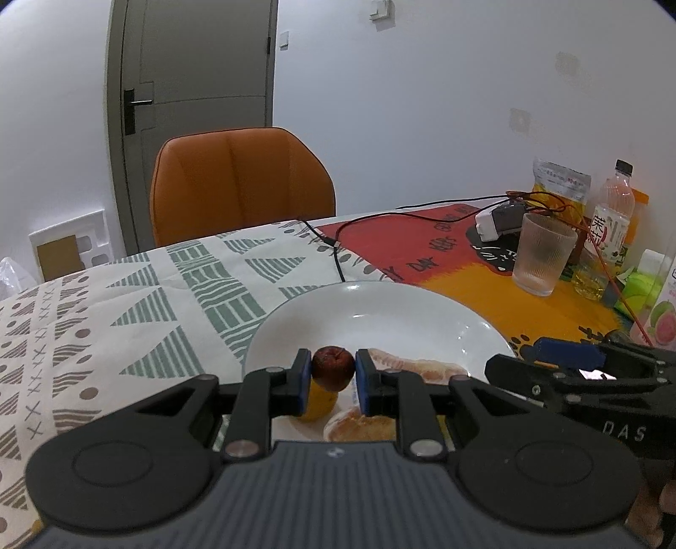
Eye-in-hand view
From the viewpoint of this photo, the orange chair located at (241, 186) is 736 millimetres away.
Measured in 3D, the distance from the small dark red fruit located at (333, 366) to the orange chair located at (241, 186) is 703 millimetres.
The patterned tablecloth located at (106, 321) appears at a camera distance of 272 millimetres.
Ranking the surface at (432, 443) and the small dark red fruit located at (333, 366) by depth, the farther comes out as the small dark red fruit located at (333, 366).
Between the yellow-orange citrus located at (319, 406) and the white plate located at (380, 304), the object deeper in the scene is the white plate.
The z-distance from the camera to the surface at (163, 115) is 1209 millimetres.
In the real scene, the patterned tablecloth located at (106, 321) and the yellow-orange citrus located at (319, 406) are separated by 254 millimetres, point to point.
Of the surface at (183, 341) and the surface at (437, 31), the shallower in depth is the surface at (183, 341).
